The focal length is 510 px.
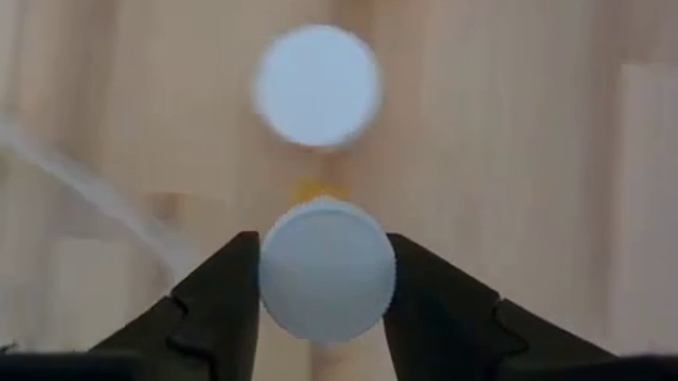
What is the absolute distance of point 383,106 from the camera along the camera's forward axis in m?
0.26

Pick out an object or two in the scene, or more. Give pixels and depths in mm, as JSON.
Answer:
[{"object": "white cap", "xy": [283, 299], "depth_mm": 100}]

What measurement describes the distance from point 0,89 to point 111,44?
2.51 inches

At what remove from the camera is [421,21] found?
0.26m

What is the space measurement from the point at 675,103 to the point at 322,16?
17.7 centimetres

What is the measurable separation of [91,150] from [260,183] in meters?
0.09

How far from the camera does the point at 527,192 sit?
259 millimetres

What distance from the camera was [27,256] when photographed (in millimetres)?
243

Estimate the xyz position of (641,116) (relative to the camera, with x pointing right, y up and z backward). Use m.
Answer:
(0.146, 0.036, -0.262)

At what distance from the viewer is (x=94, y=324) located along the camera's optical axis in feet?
0.80

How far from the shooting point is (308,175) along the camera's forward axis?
25.2cm

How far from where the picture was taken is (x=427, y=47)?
0.26m

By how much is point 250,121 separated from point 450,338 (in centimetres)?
19.6

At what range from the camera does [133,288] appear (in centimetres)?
24.6

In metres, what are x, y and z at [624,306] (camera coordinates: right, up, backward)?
(0.135, -0.056, -0.261)
